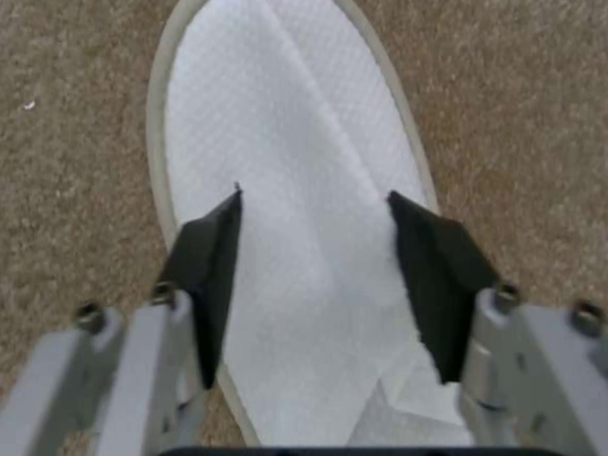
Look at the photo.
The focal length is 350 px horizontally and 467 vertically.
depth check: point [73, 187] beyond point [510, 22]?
no
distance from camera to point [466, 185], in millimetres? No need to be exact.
173 millimetres
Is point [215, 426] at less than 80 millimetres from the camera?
no
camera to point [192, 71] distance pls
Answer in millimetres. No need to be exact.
150 millimetres
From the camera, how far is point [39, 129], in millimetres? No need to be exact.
148 millimetres
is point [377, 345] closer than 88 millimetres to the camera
no
